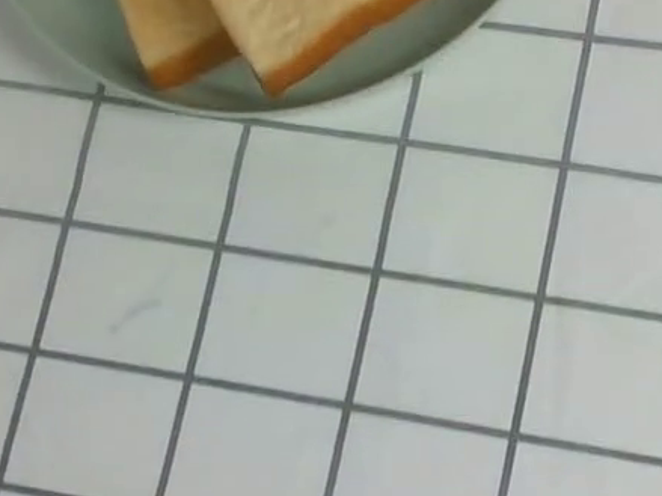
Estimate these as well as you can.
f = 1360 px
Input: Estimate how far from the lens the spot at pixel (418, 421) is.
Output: 37.7 cm
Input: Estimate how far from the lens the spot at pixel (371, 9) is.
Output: 37.8 cm
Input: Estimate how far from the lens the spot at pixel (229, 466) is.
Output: 38.7 cm
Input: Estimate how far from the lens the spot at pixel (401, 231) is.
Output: 39.3 cm
